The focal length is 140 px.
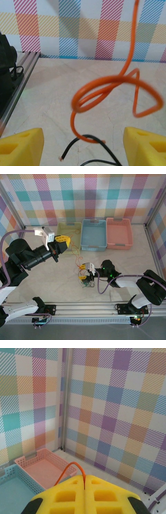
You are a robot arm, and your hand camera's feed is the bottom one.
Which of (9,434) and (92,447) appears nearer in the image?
(9,434)

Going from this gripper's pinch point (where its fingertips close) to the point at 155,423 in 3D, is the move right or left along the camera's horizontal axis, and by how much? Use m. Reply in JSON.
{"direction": "right", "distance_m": 0.367}

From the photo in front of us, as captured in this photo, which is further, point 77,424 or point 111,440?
point 77,424

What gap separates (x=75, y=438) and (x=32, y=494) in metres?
0.489

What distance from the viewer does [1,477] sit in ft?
2.187

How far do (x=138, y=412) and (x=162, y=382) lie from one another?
0.581ft

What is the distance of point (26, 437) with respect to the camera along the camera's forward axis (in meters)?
0.787

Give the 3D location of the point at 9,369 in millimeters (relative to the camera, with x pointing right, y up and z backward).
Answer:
(-323, 269, -594)

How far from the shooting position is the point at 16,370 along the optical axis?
621mm

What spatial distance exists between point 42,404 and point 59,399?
150 millimetres

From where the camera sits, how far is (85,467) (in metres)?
0.888

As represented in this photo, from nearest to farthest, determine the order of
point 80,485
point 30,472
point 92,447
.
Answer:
point 80,485, point 30,472, point 92,447

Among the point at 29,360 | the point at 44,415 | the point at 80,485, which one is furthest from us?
the point at 44,415

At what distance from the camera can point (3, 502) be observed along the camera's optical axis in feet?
1.940

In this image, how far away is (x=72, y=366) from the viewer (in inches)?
33.93

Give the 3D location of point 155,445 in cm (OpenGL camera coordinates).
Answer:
(38.6, -7.8, -71.3)

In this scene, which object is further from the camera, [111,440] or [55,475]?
[111,440]

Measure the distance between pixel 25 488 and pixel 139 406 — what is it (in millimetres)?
715

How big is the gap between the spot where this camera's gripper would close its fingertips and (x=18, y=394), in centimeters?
68.8

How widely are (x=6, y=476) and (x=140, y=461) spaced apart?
731mm

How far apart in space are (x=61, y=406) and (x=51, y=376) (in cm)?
21.3

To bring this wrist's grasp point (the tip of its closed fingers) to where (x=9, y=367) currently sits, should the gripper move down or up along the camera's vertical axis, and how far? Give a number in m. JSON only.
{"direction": "up", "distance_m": 0.312}

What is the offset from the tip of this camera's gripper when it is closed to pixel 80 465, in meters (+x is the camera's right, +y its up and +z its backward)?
(-0.016, -0.192, -0.805)

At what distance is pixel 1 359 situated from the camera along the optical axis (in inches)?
21.90

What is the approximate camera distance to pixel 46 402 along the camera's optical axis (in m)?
0.829

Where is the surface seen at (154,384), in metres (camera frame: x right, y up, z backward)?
(0.338, 0.222, -0.637)

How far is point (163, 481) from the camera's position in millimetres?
739
